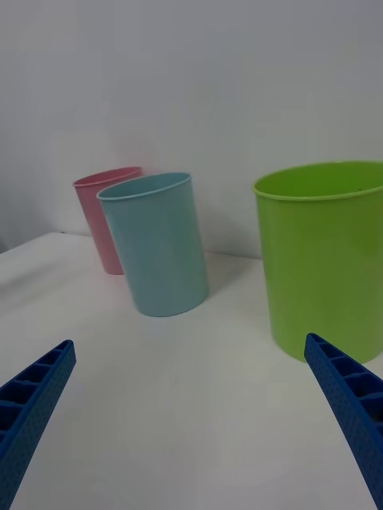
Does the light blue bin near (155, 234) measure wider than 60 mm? Yes.
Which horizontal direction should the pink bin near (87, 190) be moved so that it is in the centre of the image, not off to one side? Right.
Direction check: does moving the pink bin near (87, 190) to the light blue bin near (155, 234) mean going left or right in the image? Right.
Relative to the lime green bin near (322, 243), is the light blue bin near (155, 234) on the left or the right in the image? Left.
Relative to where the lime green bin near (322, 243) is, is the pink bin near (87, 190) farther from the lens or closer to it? Farther.
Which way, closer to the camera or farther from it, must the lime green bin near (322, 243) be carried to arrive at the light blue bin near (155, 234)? Farther.
